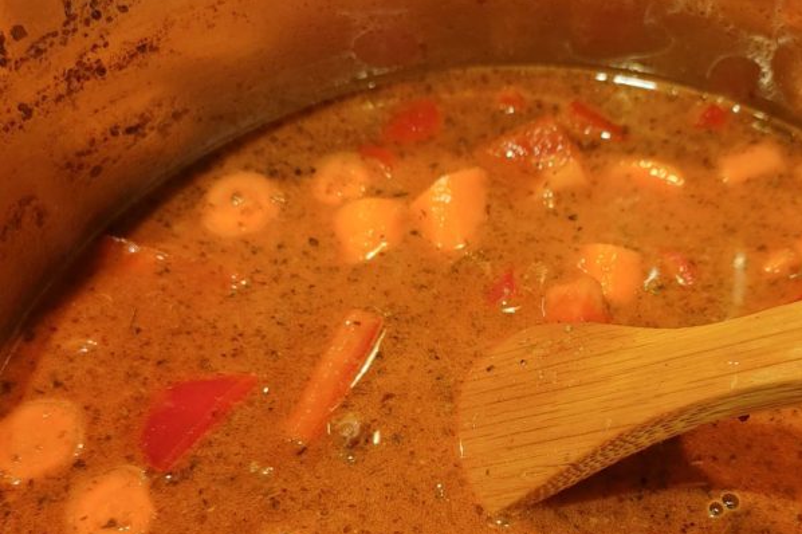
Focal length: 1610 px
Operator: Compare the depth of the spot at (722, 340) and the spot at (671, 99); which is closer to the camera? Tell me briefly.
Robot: The spot at (722, 340), I think.
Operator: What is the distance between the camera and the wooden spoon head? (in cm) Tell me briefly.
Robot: Its depth is about 35.9 cm.
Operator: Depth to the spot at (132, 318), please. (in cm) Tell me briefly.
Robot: About 40.6 cm.
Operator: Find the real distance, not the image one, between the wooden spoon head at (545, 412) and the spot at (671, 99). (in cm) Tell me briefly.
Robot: Estimated: 14.0 cm.
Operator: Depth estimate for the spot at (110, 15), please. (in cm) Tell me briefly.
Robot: 39.7 cm.
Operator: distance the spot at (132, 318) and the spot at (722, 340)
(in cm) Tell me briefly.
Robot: approx 15.9 cm
